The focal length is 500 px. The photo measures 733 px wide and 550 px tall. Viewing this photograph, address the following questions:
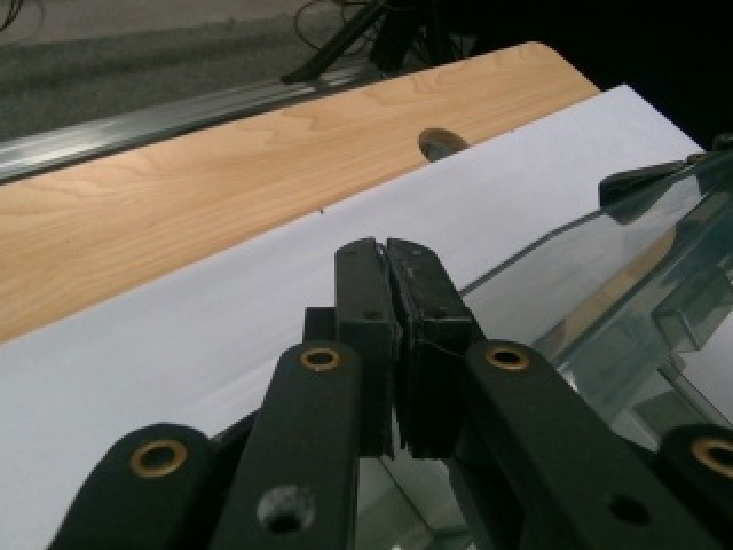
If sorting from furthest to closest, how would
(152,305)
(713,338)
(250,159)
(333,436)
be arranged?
1. (713,338)
2. (250,159)
3. (152,305)
4. (333,436)

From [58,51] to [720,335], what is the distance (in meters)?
1.484

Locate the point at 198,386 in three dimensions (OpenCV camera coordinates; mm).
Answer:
(-77, 50, 219)

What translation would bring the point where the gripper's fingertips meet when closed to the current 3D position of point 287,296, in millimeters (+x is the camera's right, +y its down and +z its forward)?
(-44, 5, 146)

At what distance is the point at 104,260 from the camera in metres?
0.256

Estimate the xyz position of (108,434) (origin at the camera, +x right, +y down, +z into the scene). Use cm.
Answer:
(-10.7, 6.6, 19.6)

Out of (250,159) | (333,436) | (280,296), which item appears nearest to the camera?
(333,436)

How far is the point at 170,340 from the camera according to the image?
22.6 cm

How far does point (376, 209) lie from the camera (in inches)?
12.32

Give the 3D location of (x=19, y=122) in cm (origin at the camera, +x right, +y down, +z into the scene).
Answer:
(-80.2, -35.3, 107.7)

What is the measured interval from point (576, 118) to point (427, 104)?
0.135 m

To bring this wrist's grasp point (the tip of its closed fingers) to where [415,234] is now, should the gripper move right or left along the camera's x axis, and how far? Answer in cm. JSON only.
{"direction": "right", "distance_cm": 2.8}

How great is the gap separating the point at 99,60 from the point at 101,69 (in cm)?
3.3

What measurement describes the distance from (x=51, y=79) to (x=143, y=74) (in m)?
0.221

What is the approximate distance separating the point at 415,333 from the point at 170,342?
177 mm

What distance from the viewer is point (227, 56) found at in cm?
141.9

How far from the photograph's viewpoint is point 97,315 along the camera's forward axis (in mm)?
220

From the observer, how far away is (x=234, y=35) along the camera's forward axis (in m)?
1.475

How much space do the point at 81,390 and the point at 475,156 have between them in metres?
0.299

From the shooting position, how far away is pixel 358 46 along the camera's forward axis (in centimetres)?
162.2

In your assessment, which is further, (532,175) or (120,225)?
(532,175)

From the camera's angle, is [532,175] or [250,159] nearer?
[250,159]

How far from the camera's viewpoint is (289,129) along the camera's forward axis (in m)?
0.356

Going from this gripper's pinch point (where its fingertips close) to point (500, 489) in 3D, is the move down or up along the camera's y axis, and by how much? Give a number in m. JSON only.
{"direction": "down", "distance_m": 0.022}

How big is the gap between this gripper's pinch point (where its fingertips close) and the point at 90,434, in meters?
0.152

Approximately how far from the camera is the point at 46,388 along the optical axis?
19.7 cm
